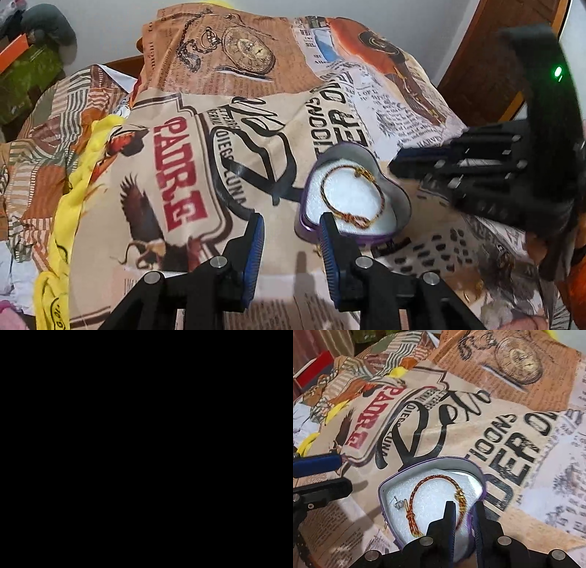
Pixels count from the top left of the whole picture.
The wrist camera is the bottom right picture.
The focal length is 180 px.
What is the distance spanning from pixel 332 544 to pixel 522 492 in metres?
0.221

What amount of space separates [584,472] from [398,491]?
8.64 inches

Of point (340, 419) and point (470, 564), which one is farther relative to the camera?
point (340, 419)

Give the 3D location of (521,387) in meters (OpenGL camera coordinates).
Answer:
(0.182, 0.145, -0.349)

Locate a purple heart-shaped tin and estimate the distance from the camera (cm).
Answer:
(387,481), 16.4 cm

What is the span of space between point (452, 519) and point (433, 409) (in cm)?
17.0

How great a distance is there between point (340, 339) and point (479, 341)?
1.516 meters

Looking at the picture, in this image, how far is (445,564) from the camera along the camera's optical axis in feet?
0.210

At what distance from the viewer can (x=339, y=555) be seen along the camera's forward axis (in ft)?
0.472

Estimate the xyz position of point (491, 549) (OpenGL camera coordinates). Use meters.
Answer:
(0.024, -0.047, -0.070)

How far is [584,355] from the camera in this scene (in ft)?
1.317

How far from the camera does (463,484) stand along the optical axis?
0.522 feet

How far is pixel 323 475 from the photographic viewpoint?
8.34 inches

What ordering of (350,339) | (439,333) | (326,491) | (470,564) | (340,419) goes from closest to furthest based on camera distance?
(326,491)
(470,564)
(340,419)
(439,333)
(350,339)

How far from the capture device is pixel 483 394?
34.6 centimetres

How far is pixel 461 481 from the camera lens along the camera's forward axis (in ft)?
0.530

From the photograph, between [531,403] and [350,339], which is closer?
[531,403]

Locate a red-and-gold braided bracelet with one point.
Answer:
(421, 486)

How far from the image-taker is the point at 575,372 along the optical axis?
369 mm
